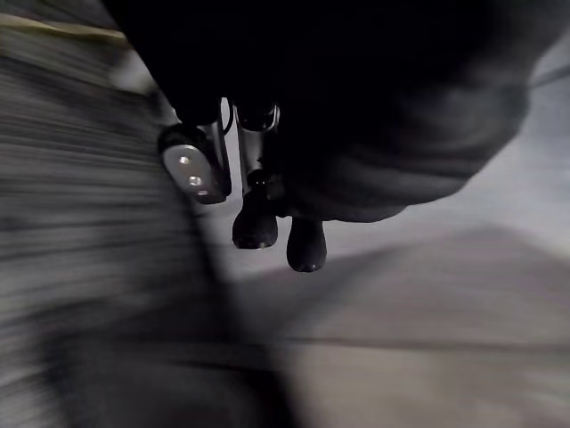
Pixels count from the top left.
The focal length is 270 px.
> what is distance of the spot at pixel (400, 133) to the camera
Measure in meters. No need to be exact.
0.06 m
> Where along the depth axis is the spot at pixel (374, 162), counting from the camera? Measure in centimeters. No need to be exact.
6 cm
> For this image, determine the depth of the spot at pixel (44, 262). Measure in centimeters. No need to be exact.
55 cm
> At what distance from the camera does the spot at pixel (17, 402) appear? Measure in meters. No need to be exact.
0.46 m
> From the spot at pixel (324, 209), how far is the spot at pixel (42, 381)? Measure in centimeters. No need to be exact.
69 cm
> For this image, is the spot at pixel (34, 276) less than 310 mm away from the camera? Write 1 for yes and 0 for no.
0
